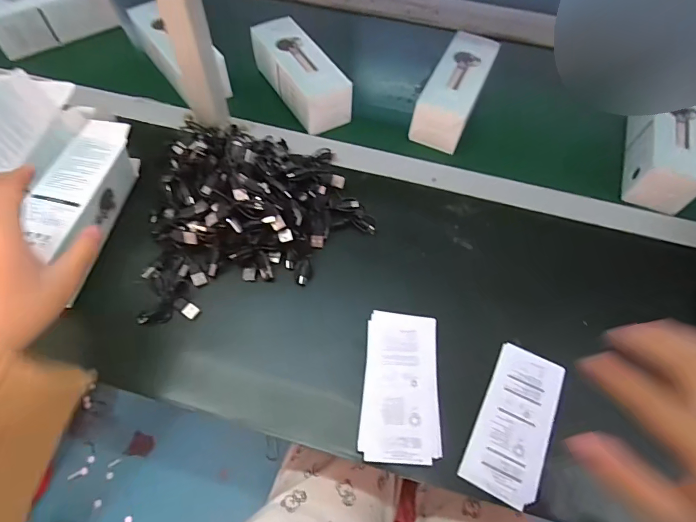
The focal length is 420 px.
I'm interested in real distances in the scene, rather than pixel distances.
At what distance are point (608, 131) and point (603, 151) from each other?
0.102ft

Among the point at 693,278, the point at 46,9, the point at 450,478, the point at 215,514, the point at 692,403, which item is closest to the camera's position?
the point at 692,403

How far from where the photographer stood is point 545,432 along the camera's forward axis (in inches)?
14.27

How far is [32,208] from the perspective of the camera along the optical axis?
1.254 feet

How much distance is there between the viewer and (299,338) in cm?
40.2

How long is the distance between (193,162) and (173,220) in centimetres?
6.3

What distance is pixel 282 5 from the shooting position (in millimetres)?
692

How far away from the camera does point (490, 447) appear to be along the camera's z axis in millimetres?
354

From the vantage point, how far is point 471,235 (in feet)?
1.480

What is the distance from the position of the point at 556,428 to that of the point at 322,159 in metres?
0.364

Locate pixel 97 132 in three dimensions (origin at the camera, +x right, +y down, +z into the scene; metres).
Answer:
(-0.265, -0.136, 0.440)

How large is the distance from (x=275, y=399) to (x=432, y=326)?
0.522ft

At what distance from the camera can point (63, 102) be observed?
46.4 cm

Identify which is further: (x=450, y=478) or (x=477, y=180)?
(x=477, y=180)

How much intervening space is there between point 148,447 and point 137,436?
0.041m

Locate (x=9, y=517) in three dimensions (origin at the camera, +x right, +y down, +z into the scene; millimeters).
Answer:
(-223, 169, 274)

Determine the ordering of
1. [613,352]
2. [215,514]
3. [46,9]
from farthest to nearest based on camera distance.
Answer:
1. [215,514]
2. [46,9]
3. [613,352]

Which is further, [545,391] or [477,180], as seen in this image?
[477,180]

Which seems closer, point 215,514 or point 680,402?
point 680,402

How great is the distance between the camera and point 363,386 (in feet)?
1.205

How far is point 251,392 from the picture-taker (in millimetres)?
382

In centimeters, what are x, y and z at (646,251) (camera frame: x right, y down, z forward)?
(32.4, -1.0, 45.2)

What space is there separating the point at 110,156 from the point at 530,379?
463 mm
